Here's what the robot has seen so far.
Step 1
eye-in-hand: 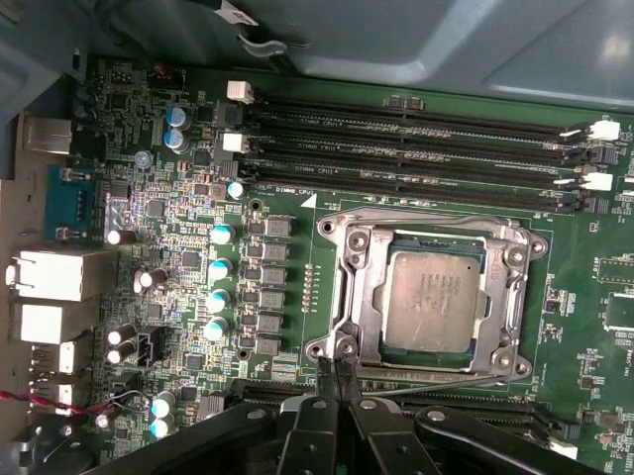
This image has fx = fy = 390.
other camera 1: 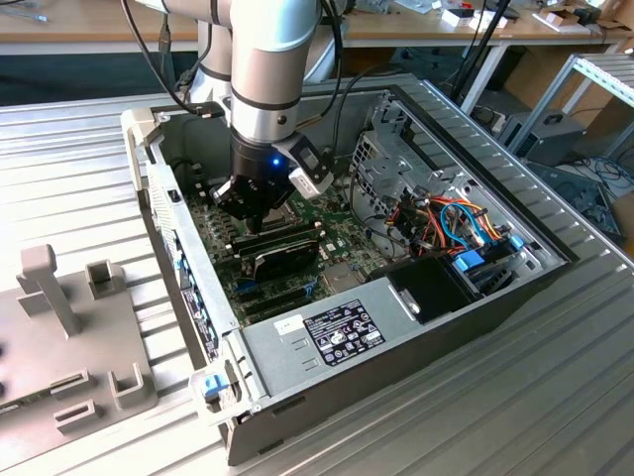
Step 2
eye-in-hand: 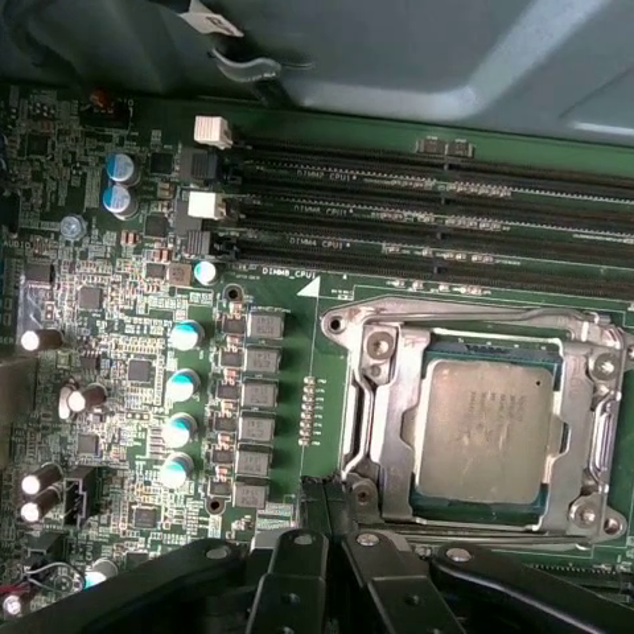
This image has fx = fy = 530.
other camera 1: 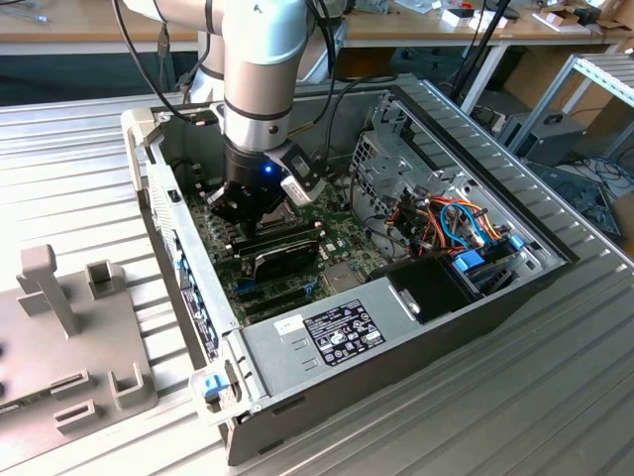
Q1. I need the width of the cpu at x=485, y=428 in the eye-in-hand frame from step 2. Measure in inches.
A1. ~1.6 inches

